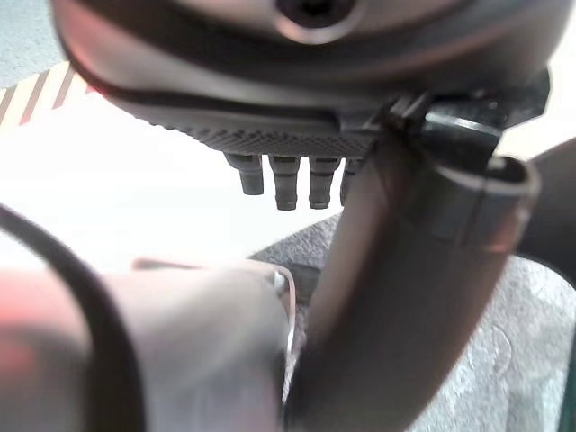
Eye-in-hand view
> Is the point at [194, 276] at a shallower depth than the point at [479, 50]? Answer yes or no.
No.
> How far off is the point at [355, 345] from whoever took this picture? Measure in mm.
Roughly 82 mm.
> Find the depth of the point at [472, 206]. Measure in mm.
Roughly 55 mm.
